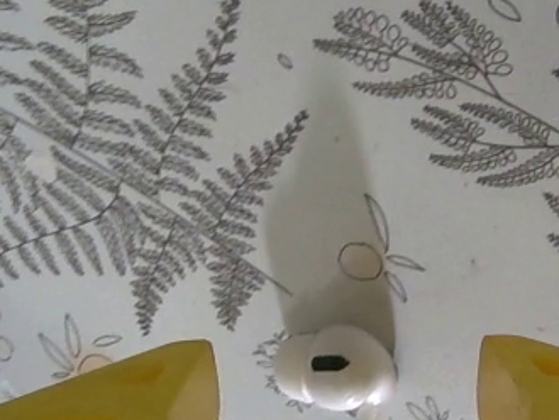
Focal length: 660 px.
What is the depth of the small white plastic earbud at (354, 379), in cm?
11.9
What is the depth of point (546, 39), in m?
0.111
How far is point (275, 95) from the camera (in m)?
0.122
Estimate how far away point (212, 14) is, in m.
0.121
